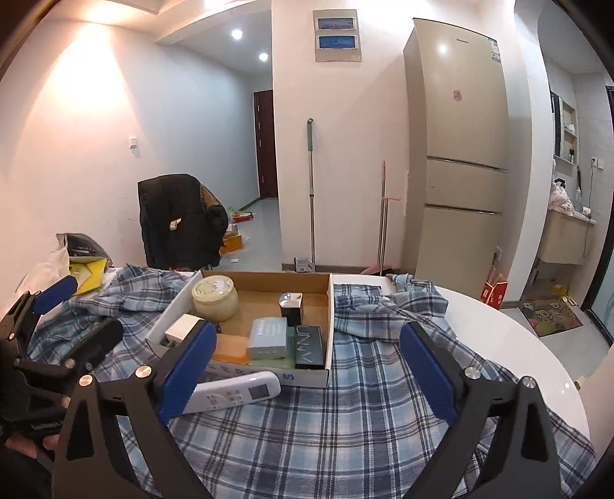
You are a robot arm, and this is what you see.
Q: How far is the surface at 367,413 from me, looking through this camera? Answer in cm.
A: 20 cm
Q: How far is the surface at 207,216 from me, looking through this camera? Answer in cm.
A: 144 cm
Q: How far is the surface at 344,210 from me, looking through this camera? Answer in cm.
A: 166 cm
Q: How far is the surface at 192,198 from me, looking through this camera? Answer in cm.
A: 137 cm
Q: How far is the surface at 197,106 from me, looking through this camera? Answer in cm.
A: 225 cm
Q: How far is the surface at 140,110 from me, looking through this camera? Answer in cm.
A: 144 cm
